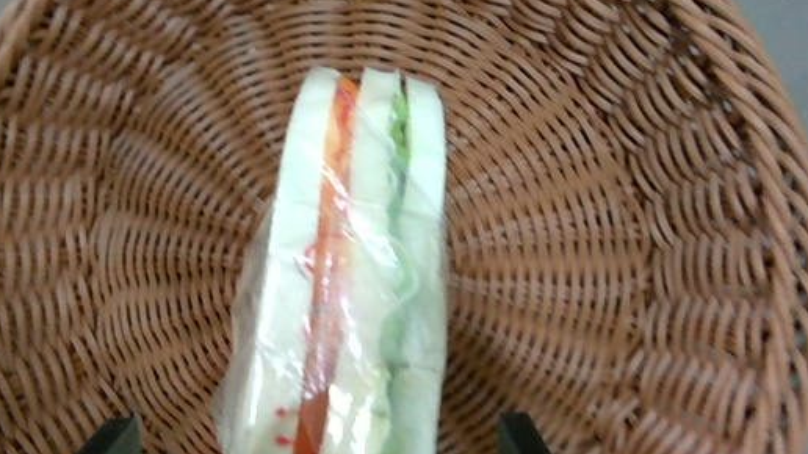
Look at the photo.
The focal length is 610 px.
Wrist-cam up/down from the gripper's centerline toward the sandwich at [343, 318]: up
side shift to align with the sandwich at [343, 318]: right: 8 millimeters
